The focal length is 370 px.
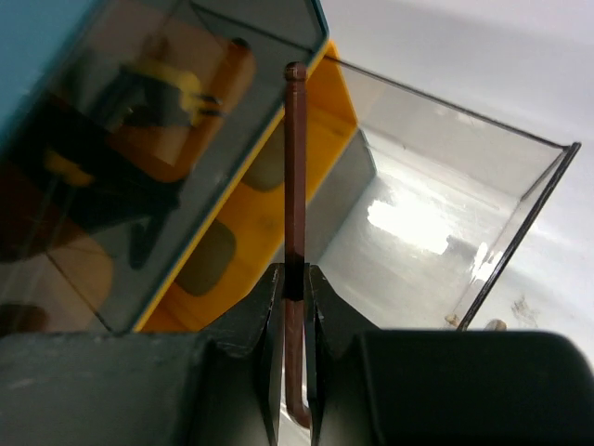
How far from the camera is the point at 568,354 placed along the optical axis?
0.032 meters

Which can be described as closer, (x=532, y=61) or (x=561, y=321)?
(x=561, y=321)

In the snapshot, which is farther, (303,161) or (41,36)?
(303,161)

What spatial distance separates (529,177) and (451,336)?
268mm

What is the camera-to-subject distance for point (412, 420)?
1.17 inches

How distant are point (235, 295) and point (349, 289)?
9.7cm

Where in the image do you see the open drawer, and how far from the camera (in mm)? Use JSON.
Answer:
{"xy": [436, 186], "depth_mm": 272}

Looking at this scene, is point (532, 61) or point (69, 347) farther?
point (532, 61)

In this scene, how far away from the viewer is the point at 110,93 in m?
0.100

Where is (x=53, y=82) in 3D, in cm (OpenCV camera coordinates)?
(-5.7, -3.3, 8.6)

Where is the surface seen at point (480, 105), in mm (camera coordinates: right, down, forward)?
(143, -89, 277)

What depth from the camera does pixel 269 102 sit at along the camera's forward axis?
0.490ft

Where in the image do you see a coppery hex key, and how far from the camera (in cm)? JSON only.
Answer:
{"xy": [294, 167], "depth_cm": 13.0}

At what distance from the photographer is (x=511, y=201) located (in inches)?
9.91

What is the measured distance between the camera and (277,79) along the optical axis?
0.147m

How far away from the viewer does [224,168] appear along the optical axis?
146 mm

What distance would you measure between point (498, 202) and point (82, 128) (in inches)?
10.05

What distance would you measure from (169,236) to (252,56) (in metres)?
0.074

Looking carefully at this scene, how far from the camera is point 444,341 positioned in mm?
33
